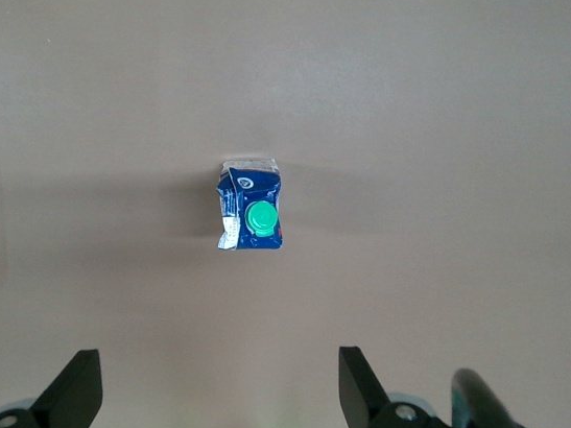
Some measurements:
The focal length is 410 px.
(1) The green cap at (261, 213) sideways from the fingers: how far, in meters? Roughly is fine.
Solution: 0.03 m to the right.
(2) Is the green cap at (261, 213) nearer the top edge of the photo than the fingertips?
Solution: Yes.
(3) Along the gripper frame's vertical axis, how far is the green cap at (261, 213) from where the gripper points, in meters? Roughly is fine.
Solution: 0.03 m up.
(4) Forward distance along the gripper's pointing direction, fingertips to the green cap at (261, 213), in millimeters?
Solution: Approximately 238 mm.
